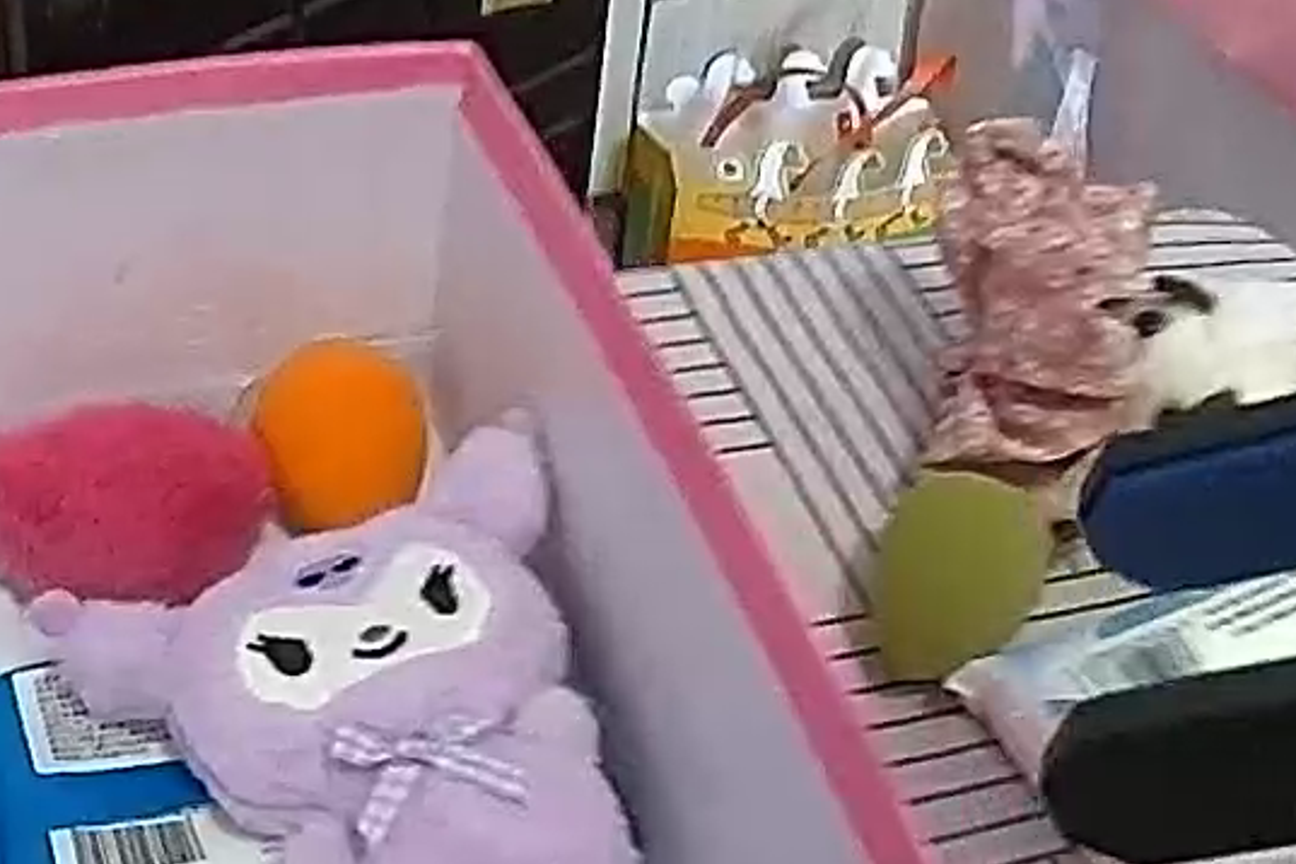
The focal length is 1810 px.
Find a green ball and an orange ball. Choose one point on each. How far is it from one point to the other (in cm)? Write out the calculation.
Green ball: at (954, 570), depth ≈ 39.5 cm
Orange ball: at (341, 425), depth ≈ 40.5 cm
Gap across the image ≈ 14.1 cm
Depth gap = 40.5 − 39.5 = 1.0 cm
Distance = √(gap across the image² + depth gap²) = √(14.1² + 1.0²) = 14.1 cm
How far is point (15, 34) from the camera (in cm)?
91.0
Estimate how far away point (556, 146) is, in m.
1.080
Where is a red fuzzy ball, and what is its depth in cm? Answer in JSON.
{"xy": [112, 498], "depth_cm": 37.8}
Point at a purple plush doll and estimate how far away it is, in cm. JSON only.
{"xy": [387, 708], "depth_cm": 32.8}
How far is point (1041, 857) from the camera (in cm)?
37.9
